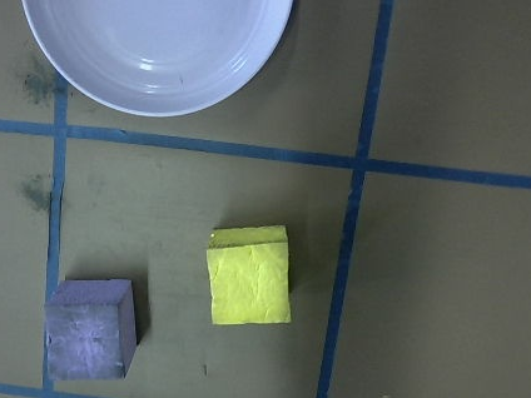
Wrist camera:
| the small matte purple cube at pixel (89, 314) - width | 6.7 cm |
| the small matte purple cube at pixel (89, 314) z distance from camera | 41.4 cm |
